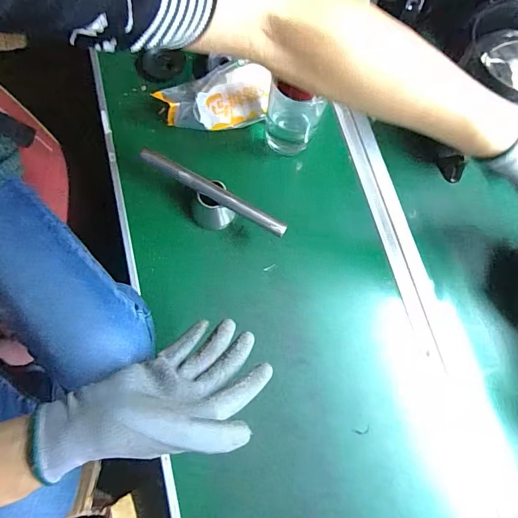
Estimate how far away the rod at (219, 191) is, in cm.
48.2
